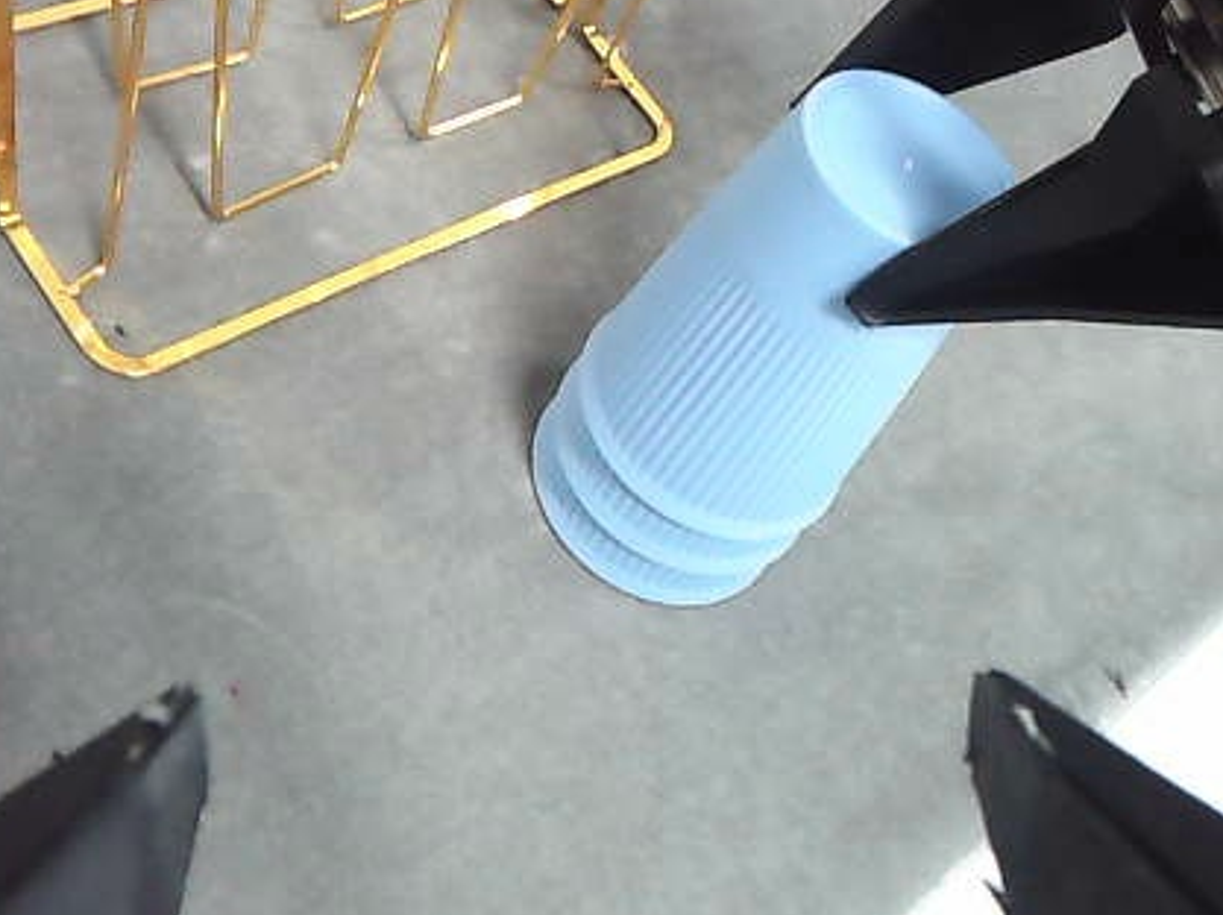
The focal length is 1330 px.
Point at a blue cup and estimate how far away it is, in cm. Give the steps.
Location: (722, 400)
Edge pixels: (671, 247), (879, 432)
Apparent span = sqrt((879 - 671)^2 + (432 - 247)^2) = 278 px
Physical span: about 7.0 cm
Depth = focal length * physical span / apparent span = 1330 * 7.0 / 278 = 33.5 cm
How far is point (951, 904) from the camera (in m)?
0.38
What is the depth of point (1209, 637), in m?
0.46
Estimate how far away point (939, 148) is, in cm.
30.1
